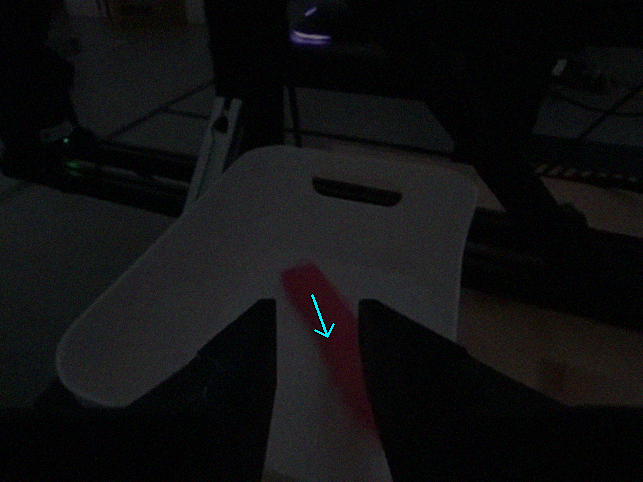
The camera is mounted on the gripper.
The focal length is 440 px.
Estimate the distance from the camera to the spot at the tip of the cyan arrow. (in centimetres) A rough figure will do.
The camera is 24 cm from the spot at the tip of the cyan arrow.
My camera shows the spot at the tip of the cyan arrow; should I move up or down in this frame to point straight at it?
Nudge it down.
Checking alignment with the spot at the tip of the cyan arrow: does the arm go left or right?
Right for the spot at the tip of the cyan arrow.
